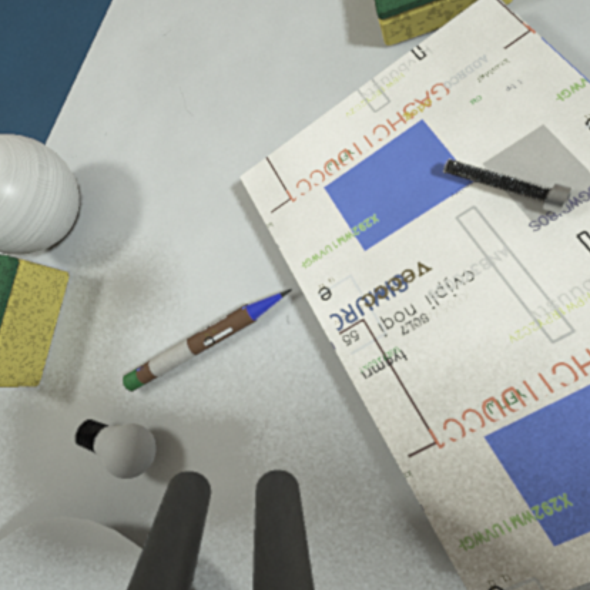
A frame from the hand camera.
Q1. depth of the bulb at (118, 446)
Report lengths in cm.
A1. roughly 20.3 centimetres

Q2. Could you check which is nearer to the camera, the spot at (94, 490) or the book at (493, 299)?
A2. the book at (493, 299)

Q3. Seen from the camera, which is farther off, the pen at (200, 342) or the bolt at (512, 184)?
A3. the pen

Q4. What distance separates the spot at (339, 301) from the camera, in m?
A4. roughly 0.183 metres

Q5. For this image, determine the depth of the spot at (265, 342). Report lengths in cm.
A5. roughly 21.2 centimetres

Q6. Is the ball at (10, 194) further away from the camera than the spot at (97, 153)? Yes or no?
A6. no

